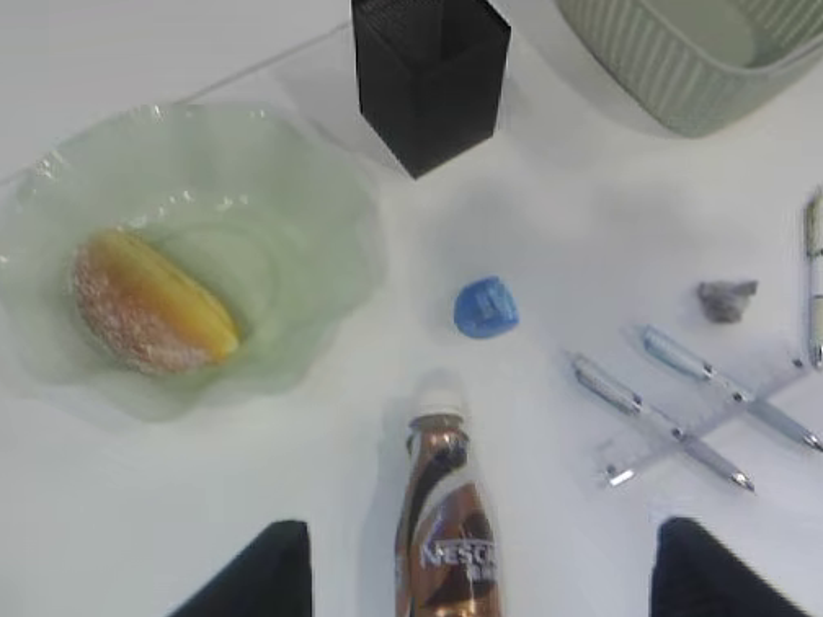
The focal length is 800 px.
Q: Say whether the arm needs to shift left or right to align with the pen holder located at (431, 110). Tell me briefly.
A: Relative to the end effector, the pen holder located at (431, 110) falls on the left.
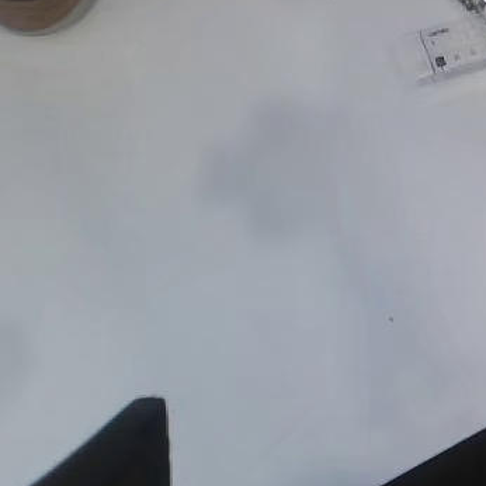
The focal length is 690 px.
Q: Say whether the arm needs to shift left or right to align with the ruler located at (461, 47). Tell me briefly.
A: Relative to the end effector, the ruler located at (461, 47) falls on the right.
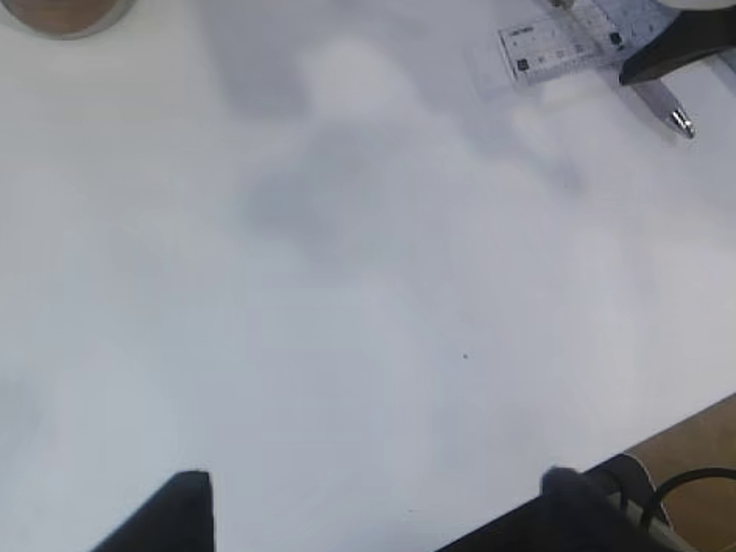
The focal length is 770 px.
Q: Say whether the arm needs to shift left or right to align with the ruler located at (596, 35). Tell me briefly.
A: Relative to the end effector, the ruler located at (596, 35) falls on the right.
